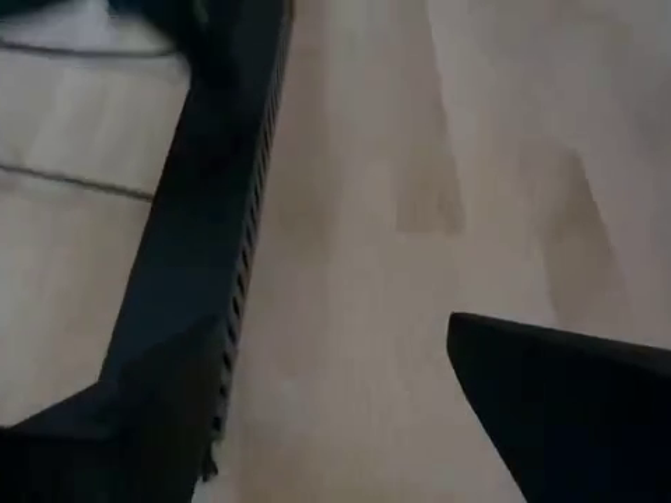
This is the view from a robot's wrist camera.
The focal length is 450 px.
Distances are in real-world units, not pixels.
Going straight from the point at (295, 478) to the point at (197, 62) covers 0.22 metres.
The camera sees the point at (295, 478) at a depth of 0.21 metres.
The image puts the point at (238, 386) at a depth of 0.23 metres.
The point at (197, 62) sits 0.23 metres from the camera.
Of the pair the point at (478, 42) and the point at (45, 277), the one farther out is the point at (478, 42).
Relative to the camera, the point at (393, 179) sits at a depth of 0.30 metres.
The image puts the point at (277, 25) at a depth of 0.31 metres.
